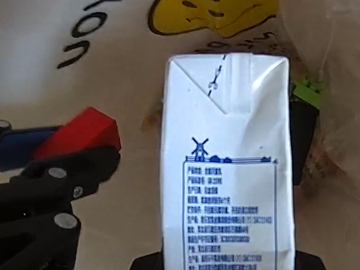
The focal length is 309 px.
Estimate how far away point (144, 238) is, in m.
0.246
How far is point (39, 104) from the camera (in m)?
0.180
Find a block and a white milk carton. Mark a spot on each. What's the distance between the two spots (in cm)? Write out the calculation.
Block: pixel (84, 130), depth ≈ 13.2 cm
White milk carton: pixel (230, 230), depth ≈ 8.4 cm
Gap across the image ≈ 7.4 cm
Depth gap = 13.2 - 8.4 = 4.8 cm
Straight-line distance = √(gap across the image² + depth gap²) = √(7.4² + 4.8²) = 8.8 cm
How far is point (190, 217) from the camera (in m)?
0.085
